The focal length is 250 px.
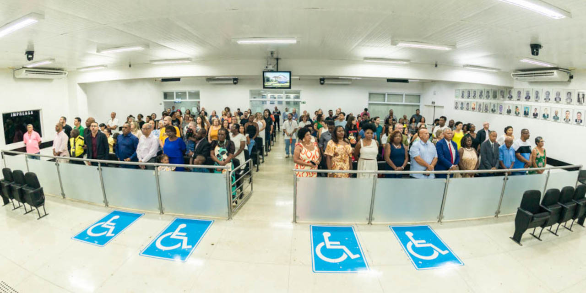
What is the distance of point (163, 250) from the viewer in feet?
11.6

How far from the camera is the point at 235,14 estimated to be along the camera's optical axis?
3.88 metres

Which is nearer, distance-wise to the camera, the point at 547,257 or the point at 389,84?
the point at 547,257

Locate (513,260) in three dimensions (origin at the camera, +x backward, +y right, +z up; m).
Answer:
(-3.45, 3.01, -1.55)

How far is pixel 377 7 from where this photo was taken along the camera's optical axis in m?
3.51

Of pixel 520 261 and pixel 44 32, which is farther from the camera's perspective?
pixel 44 32

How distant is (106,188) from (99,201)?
0.40m

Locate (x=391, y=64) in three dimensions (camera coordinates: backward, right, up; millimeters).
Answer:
(-8688, 3384, 2818)

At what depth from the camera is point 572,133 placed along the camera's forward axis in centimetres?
775

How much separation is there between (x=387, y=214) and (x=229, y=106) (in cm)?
1283

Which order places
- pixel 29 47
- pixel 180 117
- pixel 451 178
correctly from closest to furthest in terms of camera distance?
pixel 451 178, pixel 29 47, pixel 180 117

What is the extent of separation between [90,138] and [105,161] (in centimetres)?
159

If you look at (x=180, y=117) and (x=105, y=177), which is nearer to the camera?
(x=105, y=177)

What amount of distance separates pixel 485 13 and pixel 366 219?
347 cm

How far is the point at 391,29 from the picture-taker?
452 centimetres

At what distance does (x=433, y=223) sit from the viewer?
4.36 m

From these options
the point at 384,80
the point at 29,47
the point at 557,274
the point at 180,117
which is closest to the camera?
the point at 557,274

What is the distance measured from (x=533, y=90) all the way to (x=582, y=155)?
9.08 ft

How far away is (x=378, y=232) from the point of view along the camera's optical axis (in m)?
4.04

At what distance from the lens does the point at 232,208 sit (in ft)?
15.0

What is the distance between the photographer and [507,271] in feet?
10.6

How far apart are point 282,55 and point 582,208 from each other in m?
7.34

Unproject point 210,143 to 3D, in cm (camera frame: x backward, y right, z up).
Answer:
(-497, -162, 5)
